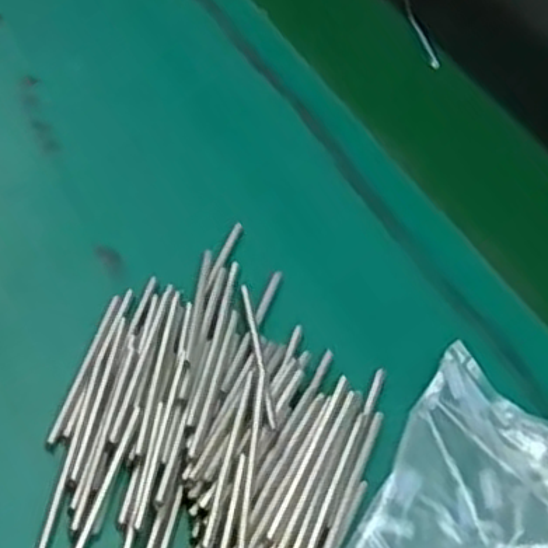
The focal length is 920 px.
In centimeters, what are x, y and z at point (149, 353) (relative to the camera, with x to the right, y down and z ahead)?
(-6.9, 4.4, 51.3)

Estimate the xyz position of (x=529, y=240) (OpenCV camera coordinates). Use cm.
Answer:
(21.8, -3.1, 82.4)

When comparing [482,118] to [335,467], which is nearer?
[335,467]

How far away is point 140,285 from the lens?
0.552 m

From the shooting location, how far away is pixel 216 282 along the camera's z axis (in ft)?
1.849

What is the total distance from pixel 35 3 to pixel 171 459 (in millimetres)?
430

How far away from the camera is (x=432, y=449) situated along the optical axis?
0.509 meters

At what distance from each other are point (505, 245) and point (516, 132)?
0.101 m

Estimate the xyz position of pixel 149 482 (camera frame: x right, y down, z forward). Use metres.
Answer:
(-0.062, 0.103, 0.464)

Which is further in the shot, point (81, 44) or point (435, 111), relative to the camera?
point (435, 111)

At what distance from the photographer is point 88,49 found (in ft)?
2.298

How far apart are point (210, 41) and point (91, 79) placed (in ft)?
0.396

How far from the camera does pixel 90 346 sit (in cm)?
51.8

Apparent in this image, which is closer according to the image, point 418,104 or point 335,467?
point 335,467

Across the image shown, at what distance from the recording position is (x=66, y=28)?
712mm

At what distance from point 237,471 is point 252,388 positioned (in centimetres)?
5.1

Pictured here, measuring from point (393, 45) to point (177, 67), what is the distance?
20.8 cm

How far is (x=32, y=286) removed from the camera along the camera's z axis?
1.799ft

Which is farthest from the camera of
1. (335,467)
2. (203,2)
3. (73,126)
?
(203,2)

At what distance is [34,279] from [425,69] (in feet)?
1.336

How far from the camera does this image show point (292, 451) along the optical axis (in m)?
0.489

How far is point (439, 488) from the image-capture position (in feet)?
1.634

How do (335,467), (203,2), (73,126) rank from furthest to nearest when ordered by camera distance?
(203,2) → (73,126) → (335,467)
